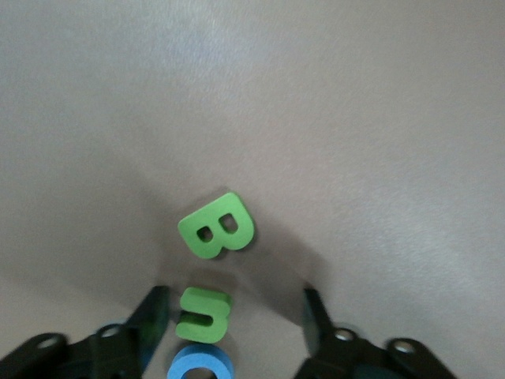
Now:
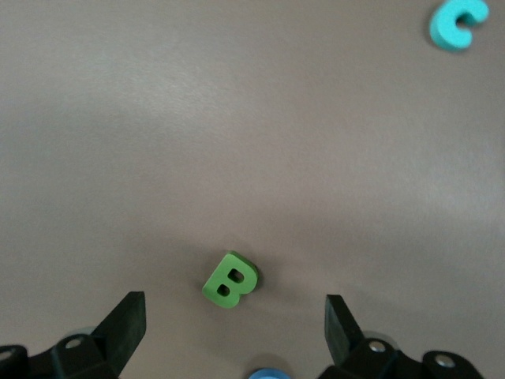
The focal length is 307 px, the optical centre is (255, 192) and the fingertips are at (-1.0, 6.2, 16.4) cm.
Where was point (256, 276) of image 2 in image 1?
[253, 234]
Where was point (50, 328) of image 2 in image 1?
out of view
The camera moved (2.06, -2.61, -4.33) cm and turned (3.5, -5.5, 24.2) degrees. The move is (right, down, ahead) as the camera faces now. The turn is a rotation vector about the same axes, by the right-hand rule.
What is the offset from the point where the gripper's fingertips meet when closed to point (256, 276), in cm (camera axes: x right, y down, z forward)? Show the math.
Match in image 1: (253, 234)
Lens distortion: small
With the camera's turn undone = (253, 234) rotated by (-3.5, 5.5, -24.2) degrees = (303, 244)
Parallax in x = 303 − 256 = 47 px
Pixels from centre = 303 − 255 = 48 px
Depth = (focal length × move right − pixels from centre × move ahead) ÷ parallax = (307 × 2.06 − 48 × (-4.33)) ÷ 47 = (632.42 − (-207.84)) ÷ 47 = 840.26 ÷ 47 = 17.9 cm
Right of the camera = (x − centre x) × depth ÷ focal length = (256 − 255) × 17.9 ÷ 307 = 0.1 cm
Down from the camera = (y − centre y) × depth ÷ focal length = (276 − 192) × 17.9 ÷ 307 = 4.9 cm
Offset = (right, down, depth) − fingertips = (0.1, 4.9, 17.9) − (-1.0, 6.2, 16.4) = (1.1, -1.3, 1.5) cm
Between the fingers? no
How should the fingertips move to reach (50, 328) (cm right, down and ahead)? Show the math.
Match in image 1: out of view, so can't triangulate
Depth by eye ≈ 20.1 cm
Right of the camera = (x − centre x) × depth ÷ focal length = (50 − 255) × 20.1 ÷ 307 = -13.4 cm
Down from the camera = (y − centre y) × depth ÷ focal length = (328 − 192) × 20.1 ÷ 307 = 8.9 cm
Offset = (right, down, depth) − fingertips = (-13.4, 8.9, 20.1) − (-1.0, 6.2, 16.4) = (-12.4, 2.7, 3.7) cm
Between the fingers? no
